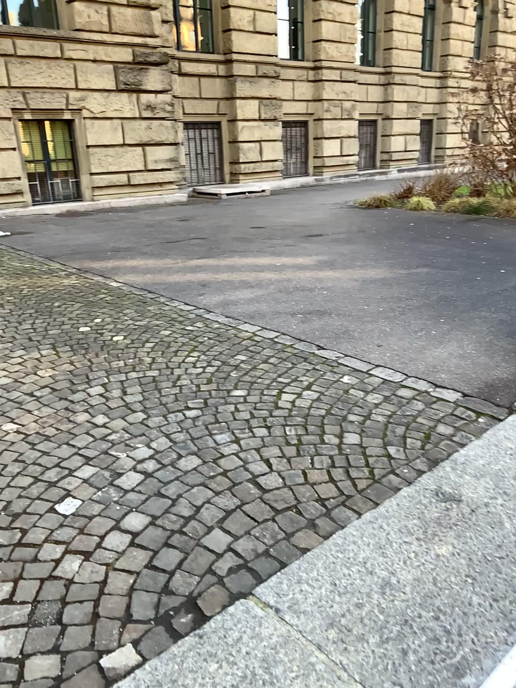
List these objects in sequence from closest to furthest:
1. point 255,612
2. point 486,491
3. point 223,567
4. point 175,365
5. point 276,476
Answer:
point 255,612 → point 223,567 → point 486,491 → point 276,476 → point 175,365

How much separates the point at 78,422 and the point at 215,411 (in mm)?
668

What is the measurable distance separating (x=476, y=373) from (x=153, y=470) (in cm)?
184

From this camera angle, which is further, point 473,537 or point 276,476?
point 276,476

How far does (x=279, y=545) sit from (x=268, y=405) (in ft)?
3.40

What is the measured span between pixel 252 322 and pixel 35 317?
1701 mm

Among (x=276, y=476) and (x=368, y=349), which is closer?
(x=276, y=476)

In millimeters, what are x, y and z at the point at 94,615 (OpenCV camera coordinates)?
(-472, 808, 1651)

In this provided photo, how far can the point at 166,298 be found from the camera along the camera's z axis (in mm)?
4770

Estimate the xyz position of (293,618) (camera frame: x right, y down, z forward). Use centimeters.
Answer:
(10, 80, 162)

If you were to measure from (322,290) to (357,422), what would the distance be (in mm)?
2390

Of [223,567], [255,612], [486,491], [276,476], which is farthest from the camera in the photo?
[276,476]

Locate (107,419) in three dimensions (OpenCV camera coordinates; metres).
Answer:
(-0.73, 0.41, 2.80)

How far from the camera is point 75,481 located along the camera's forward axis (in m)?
2.29

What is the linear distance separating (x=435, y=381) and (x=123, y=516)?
5.93 ft

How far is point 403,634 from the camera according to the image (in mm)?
1557

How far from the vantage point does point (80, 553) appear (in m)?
1.89

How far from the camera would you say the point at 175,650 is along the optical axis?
5.02 feet

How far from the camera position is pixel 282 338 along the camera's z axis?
12.5 ft

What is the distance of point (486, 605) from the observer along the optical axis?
164 cm

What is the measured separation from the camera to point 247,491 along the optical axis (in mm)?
2213

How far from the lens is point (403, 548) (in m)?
1.87
